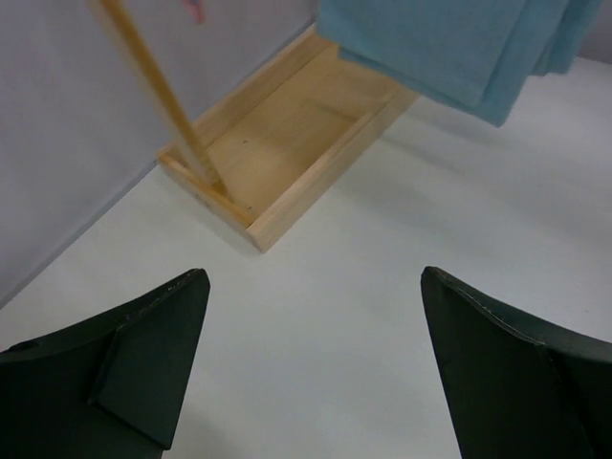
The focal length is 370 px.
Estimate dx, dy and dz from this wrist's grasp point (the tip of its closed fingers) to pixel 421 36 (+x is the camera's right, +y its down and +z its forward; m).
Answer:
(0.104, -0.203, 0.203)

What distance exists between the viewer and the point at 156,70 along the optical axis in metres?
0.364

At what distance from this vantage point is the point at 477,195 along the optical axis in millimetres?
509

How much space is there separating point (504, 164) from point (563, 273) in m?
0.172

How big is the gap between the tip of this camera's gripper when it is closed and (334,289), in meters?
0.331

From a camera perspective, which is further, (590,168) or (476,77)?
(590,168)

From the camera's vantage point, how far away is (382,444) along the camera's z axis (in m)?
0.381

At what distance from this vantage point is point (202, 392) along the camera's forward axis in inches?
17.10

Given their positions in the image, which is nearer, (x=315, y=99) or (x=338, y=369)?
(x=338, y=369)

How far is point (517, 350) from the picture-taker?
7.8 centimetres

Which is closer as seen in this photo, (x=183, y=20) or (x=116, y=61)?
(x=116, y=61)

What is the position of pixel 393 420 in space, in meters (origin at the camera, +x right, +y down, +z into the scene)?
(0.087, 0.200, 0.390)

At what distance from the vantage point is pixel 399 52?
0.373 metres

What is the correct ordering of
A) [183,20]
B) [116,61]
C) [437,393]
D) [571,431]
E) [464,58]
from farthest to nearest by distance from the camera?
[183,20], [116,61], [437,393], [464,58], [571,431]

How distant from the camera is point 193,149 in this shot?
45.1 cm

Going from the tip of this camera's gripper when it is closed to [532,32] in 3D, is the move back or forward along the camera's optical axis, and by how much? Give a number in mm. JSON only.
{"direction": "forward", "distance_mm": 152}

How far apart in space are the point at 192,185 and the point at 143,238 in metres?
0.118

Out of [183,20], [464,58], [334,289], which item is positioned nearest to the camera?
[464,58]

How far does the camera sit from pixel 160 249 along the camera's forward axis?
547 mm

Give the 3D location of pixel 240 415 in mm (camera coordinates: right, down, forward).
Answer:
(-79, 207, 415)

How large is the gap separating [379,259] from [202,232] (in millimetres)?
259

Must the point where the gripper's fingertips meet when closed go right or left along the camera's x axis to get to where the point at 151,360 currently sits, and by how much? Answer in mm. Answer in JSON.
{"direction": "left", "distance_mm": 44}

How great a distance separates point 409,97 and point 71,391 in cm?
61.5

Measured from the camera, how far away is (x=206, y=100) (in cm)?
69.6

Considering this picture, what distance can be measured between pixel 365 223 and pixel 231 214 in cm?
18.1

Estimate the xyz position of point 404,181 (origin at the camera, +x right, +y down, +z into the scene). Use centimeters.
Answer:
(13.6, -7.1, 54.0)

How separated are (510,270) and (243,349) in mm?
338
